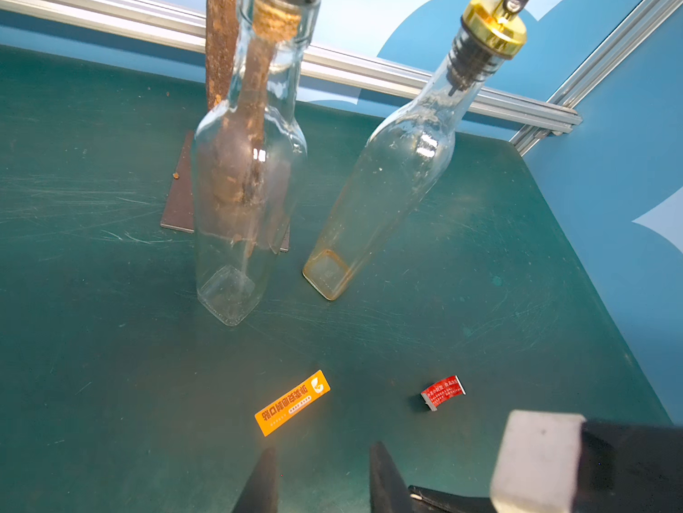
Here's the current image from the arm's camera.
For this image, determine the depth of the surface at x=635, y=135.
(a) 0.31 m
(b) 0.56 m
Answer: b
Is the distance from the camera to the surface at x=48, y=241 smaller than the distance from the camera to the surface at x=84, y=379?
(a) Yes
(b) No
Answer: b
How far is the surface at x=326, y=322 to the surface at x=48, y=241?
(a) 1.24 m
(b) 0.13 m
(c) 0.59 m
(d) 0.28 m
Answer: d
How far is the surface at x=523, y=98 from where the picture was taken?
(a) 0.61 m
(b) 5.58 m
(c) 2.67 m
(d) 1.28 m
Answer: a
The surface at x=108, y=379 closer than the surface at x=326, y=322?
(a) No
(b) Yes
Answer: b
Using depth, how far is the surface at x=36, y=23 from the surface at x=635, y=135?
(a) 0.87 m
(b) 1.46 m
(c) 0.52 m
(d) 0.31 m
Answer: a
